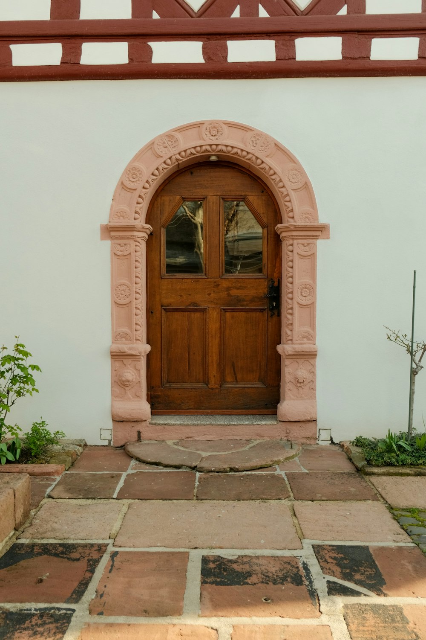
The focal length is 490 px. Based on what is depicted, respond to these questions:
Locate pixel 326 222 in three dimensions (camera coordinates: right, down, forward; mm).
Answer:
(934, -804, 4086)

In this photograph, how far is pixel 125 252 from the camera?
13.4 feet

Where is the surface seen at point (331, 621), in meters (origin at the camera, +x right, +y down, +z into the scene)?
(0.47, 1.20, 1.97)

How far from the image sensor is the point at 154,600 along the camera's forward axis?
83.0 inches

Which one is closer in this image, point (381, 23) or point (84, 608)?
point (84, 608)

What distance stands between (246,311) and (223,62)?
80.8 inches

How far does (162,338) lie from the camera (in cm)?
436

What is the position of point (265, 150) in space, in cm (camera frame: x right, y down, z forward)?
(43, -139, 405)

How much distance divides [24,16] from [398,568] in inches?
187

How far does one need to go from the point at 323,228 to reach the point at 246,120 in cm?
109

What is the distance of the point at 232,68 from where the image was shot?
401cm

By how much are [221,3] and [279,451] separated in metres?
3.65

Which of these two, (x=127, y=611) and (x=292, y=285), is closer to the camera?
(x=127, y=611)

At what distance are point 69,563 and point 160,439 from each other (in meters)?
1.79

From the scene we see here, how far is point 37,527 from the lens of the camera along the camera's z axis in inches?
110

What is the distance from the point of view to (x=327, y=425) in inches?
164

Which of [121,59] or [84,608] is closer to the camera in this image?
[84,608]

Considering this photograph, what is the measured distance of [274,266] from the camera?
4344mm

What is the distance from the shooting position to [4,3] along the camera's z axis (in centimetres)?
409

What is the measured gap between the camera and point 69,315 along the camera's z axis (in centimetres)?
415

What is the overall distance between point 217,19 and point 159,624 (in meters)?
4.17
